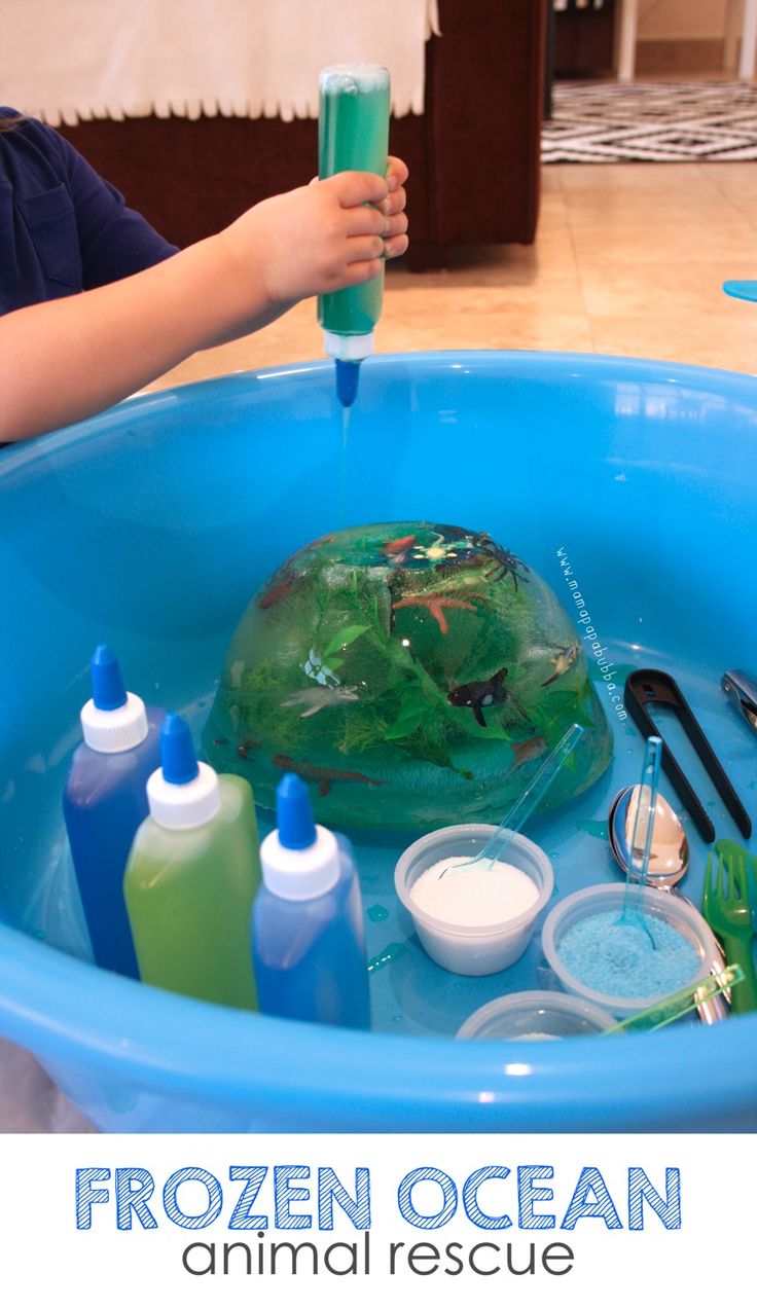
Question: dist the ice dome at [405, 680] to the metal spoon at [660, 866] (centimeters)? Leave out the unit.
Answer: 15.9

Question: Estimate how far from the lens the teal squeeze bottle at [341, 153] is. (Unit: centimeters) Leave out the unit.
Answer: 81.8

Question: For this image, determine the depth of the black tongs at [676, 701]. (Unit: centimeters) Leave out the unit.
Answer: 96.5

Question: Distance of the green plastic tool at [732, 920] relative to the black tongs at [676, 701] (centimeters)? Leave out the unit.
Answer: 19.5

Question: i need the depth for the green plastic tool at [732, 920]
(Unit: centimeters) Leave out the unit.
Answer: 79.7

Question: Work out how far the metal spoon at [660, 866] is from the camera's viewpoint. (Unit: centimeters) Leave out the unit.
Answer: 83.7

